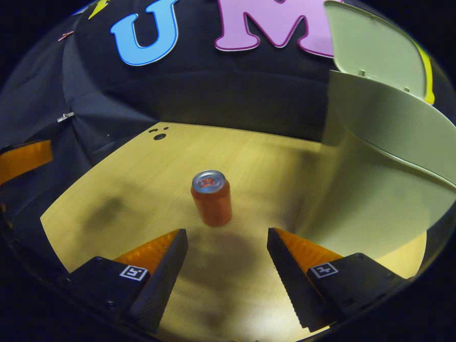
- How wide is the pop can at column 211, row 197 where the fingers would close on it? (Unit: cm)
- 5.4 cm
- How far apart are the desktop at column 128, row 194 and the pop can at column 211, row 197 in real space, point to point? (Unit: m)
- 0.284 m
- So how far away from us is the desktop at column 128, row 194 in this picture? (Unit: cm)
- 37.7 cm
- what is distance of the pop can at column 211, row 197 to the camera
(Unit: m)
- 0.228 m
